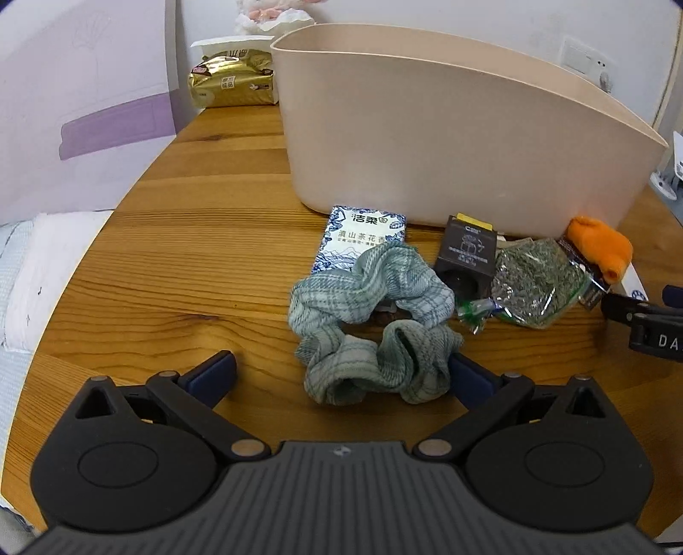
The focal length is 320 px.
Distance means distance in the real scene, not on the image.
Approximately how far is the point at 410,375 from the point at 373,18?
24.69 inches

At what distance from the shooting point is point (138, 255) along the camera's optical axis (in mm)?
205

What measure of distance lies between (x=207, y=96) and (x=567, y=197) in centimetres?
45.4

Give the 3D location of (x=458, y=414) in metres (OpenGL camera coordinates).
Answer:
(0.057, -0.067, -0.140)

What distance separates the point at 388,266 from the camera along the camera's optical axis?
147 mm

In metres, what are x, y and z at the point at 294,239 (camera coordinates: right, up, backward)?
(-0.032, 0.027, -0.216)

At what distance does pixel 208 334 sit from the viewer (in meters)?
0.17

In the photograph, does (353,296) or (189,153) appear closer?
(353,296)

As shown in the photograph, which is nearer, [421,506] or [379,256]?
[421,506]

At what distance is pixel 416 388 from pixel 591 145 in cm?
17.2

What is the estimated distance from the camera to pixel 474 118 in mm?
140

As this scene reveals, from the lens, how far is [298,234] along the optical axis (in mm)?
218

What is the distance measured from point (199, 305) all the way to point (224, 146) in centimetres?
20.9

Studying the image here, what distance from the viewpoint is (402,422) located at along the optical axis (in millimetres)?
139

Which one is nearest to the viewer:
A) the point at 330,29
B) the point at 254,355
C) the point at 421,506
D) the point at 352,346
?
the point at 421,506

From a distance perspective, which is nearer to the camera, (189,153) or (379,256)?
(379,256)

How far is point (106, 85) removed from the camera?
0.43 m

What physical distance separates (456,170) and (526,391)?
0.13 metres

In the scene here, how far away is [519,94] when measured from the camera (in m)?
0.12

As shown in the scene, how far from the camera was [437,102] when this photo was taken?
13.7cm

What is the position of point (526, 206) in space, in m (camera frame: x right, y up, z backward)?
(0.122, 0.048, -0.184)

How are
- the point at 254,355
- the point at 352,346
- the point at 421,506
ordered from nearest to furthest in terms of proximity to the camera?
the point at 421,506 → the point at 352,346 → the point at 254,355

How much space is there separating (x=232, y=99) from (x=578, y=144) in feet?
1.38
